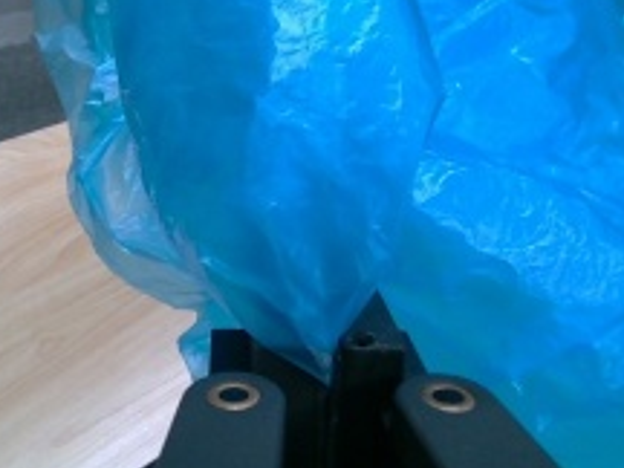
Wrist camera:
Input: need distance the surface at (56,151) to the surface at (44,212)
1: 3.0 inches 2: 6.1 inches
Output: 1
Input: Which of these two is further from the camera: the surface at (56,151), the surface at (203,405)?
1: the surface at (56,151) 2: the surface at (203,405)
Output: 1
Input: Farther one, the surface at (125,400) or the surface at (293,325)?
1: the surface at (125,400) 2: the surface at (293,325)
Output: 1
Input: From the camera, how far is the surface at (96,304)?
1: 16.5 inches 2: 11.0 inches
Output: 1
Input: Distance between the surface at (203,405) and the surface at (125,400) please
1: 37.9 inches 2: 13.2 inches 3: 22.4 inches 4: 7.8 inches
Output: 2
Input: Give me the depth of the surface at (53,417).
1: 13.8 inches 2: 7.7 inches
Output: 1
